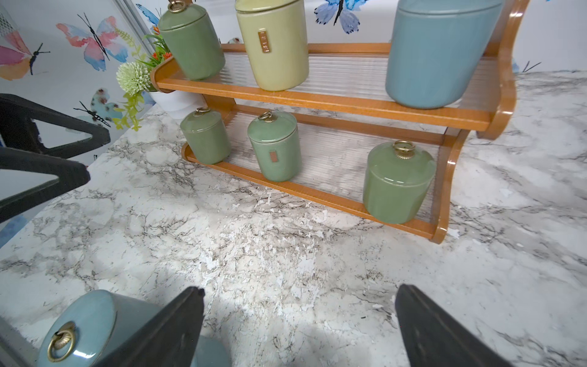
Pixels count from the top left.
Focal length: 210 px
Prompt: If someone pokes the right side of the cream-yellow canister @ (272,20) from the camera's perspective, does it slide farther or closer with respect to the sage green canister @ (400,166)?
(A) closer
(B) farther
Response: (B) farther

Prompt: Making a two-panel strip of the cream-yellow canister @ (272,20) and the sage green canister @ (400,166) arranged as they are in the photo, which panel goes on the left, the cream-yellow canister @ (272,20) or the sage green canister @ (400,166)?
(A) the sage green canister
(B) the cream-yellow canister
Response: (B) the cream-yellow canister

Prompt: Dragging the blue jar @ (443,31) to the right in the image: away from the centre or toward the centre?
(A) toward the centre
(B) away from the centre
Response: (B) away from the centre

